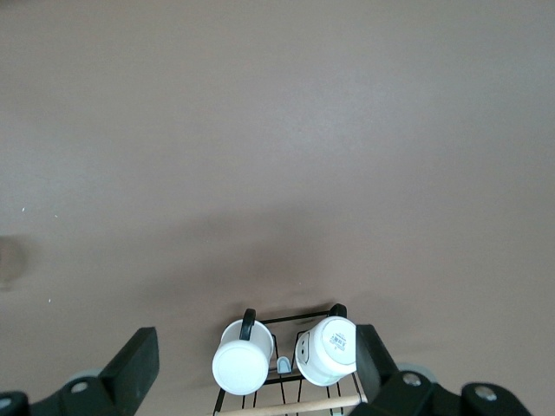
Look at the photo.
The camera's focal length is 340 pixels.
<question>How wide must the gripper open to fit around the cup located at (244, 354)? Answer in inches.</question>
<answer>3.1</answer>
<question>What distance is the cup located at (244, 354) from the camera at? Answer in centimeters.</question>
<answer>51.1</answer>
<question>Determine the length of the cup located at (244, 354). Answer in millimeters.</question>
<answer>118</answer>
